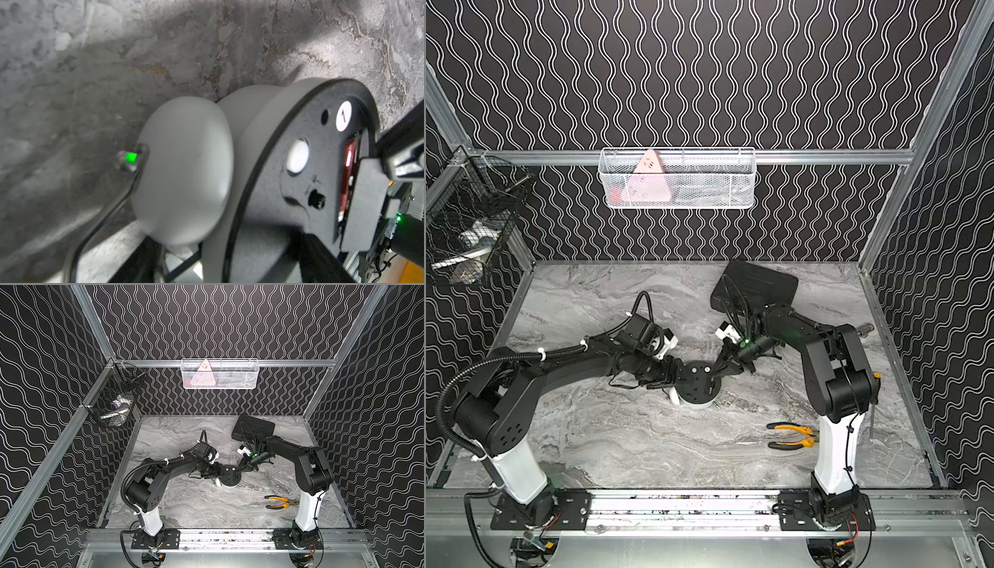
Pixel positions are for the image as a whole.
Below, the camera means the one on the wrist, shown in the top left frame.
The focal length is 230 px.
Question: Calculate the tool-frame translation, excluding approach, that aligns the gripper with the white bell near [186, 170]. Tell me briefly.
Answer: Roughly 1.3cm left and 4.6cm up.

